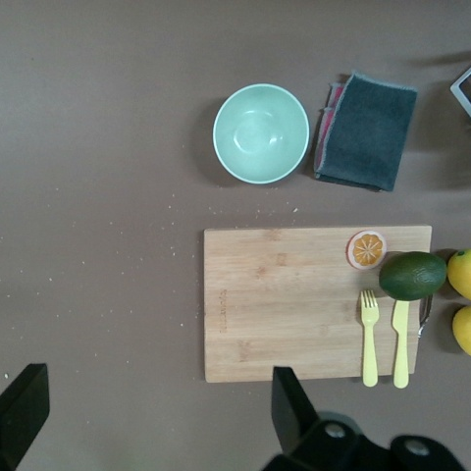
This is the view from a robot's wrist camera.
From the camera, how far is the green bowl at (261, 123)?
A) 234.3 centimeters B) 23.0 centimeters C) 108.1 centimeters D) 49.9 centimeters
D

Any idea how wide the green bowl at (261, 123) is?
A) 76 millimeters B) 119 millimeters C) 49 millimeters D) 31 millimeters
B

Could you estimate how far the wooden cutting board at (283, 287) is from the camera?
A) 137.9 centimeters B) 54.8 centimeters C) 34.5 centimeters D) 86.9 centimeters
B

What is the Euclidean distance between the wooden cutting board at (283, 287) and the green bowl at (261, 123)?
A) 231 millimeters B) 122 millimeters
A

